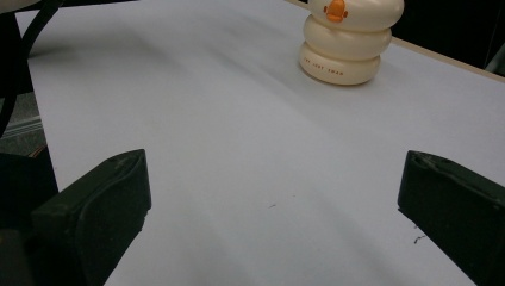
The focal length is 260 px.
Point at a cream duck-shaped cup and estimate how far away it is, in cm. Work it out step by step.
Location: (348, 24)
Edges: (305, 42), (388, 42)
Size in the image = 388 - 305 = 83 px
True size ~ 9.1 cm
Distance from the camera = focal length * true size / size in the image = 260 * 9.1 / 83 = 28.5 cm
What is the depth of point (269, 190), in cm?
19.5
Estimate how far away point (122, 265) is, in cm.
14.9
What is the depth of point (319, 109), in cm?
27.8
